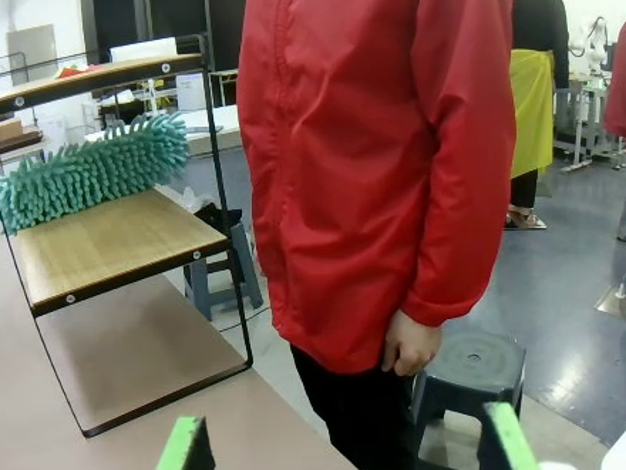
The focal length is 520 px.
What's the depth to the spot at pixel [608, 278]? Approx. 230.1 cm.
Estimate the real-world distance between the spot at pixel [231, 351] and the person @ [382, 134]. Approx. 31.2 cm.
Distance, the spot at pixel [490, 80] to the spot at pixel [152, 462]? Approx. 51.0 cm.
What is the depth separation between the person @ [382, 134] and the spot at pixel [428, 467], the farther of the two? Approx. 69.3 cm.
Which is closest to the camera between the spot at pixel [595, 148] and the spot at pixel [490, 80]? The spot at pixel [490, 80].
